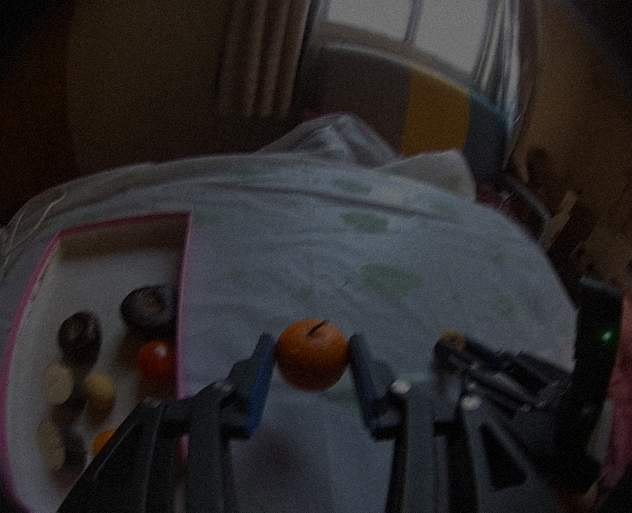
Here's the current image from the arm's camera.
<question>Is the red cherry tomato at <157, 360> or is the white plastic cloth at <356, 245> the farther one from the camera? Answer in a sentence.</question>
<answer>When the red cherry tomato at <157, 360> and the white plastic cloth at <356, 245> are compared by camera distance, the farther is the white plastic cloth.</answer>
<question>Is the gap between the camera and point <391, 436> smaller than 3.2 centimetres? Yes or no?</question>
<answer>No</answer>
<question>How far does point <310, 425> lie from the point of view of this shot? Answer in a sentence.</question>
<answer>The camera sees point <310, 425> at a depth of 13.5 centimetres.</answer>
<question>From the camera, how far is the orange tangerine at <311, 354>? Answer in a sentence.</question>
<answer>The camera sees the orange tangerine at <311, 354> at a depth of 10.8 centimetres.</answer>
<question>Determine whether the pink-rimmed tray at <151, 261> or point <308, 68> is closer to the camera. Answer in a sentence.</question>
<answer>Comparing the pink-rimmed tray at <151, 261> and point <308, 68>, the smaller distance from the camera belongs to the pink-rimmed tray at <151, 261>.</answer>
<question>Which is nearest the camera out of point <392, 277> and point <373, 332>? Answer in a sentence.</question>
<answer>Of point <392, 277> and point <373, 332>, the lower depth value goes to point <373, 332>.</answer>
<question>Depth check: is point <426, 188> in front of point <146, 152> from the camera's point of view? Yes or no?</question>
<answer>Yes</answer>
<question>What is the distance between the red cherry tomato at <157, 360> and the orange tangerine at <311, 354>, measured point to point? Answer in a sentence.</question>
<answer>The distance of the red cherry tomato at <157, 360> from the orange tangerine at <311, 354> is about 9.7 centimetres.</answer>
